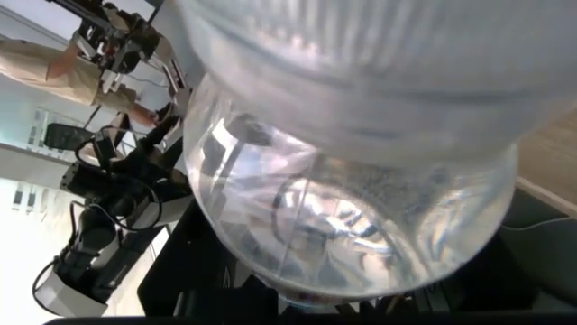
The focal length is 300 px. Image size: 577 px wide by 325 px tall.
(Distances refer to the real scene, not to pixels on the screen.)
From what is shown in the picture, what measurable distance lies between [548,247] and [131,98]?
11.160ft

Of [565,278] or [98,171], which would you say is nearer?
[98,171]

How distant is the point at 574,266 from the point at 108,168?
4.143 feet

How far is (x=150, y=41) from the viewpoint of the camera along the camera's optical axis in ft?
5.300

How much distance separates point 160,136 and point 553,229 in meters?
1.168

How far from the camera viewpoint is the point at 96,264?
0.643 m

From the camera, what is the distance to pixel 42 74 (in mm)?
2525

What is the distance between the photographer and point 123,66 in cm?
177.9

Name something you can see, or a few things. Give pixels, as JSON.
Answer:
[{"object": "bottle", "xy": [351, 154]}]

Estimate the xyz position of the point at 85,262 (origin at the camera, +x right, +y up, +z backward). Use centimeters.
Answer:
(-43.2, -21.9, -62.3)

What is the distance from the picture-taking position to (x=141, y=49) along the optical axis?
1607mm

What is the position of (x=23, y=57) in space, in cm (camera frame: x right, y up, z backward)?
(-216.4, 84.2, -240.3)

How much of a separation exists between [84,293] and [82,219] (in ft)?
0.606

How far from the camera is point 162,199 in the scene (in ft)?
2.016

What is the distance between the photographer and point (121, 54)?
5.490 feet

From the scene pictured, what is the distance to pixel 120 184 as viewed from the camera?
592 millimetres
